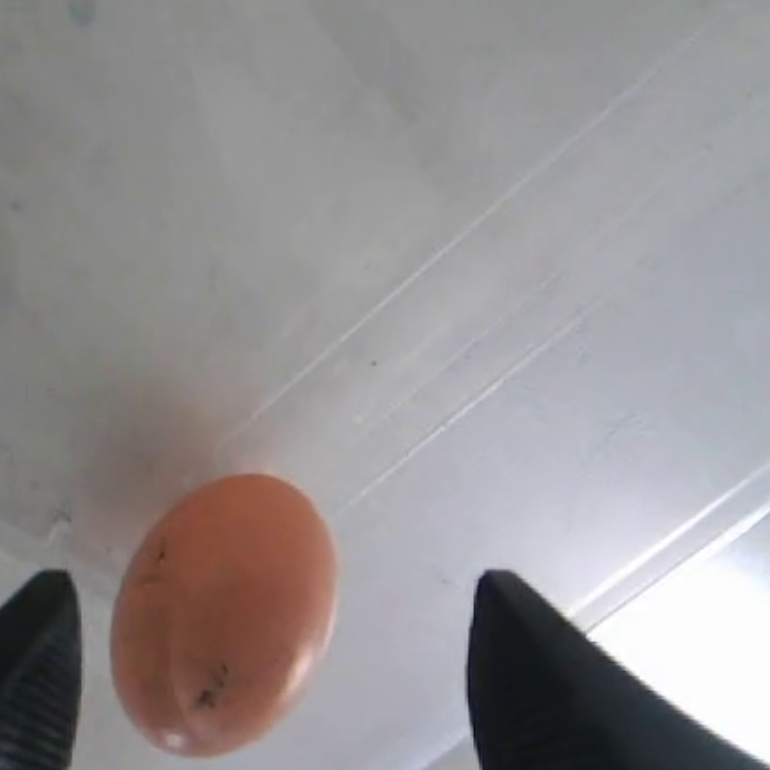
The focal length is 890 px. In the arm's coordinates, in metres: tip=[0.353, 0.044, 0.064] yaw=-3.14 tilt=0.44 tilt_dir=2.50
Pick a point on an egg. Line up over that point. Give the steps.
Egg: at (228, 613)
Spot straight below the gripper: (162, 369)
Error right in the image: about 0.001 m
Error up in the image: about -0.029 m
Image right, in the arm's axes = (cos(yaw), sin(yaw)) = (cos(-3.14), sin(-3.14)) = (-1.000, -0.002)
Image up, in the arm's axes = (-sin(yaw), cos(yaw)) = (0.002, -1.000)
Move = error right * image right + error up * image up = 0.001 * (-1.000, -0.002) + (-0.029) * (0.002, -1.000) = (-0.001, 0.029) m
Goal = tip + move = (0.353, 0.044) + (-0.001, 0.029) = (0.352, 0.073) m
Length of the move = sqrt((-0.001)^2 + 0.029^2) = 0.029 m
Lined up before moving (within 0.02 m)? 0.029 >= 0.02, so no
